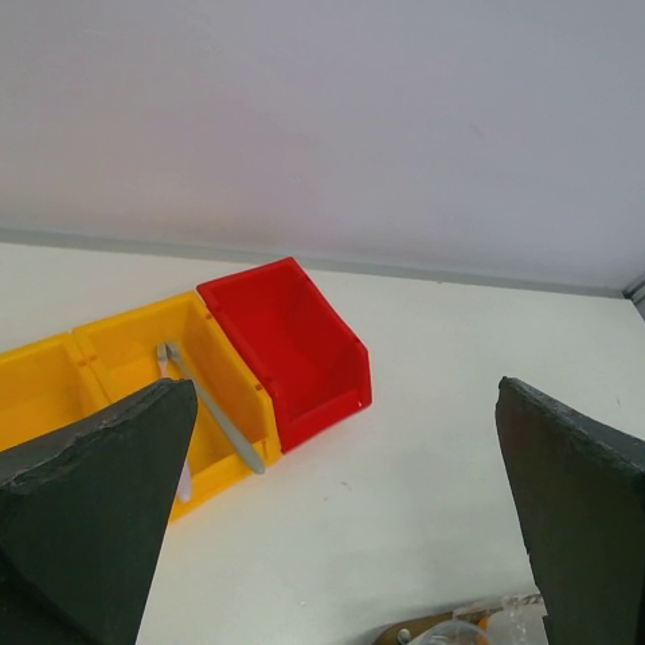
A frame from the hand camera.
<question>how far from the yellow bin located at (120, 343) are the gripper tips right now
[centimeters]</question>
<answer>~39.3 cm</answer>
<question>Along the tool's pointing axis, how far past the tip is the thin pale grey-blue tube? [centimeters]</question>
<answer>~13.4 cm</answer>
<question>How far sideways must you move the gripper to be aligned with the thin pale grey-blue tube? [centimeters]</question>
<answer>8.9 cm to the left</answer>
